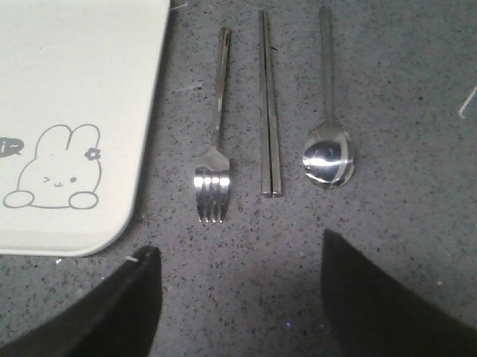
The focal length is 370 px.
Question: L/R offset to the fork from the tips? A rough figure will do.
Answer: That's 2 centimetres left.

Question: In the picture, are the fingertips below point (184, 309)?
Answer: No.

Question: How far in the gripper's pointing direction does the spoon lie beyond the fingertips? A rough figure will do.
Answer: 16 centimetres.

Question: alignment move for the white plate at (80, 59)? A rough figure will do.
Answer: Translate 14 centimetres left and 5 centimetres up.

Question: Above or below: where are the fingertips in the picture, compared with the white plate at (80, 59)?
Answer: In the picture, the fingertips are below the white plate at (80, 59).

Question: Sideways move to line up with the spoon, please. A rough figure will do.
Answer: Just about 6 centimetres right.

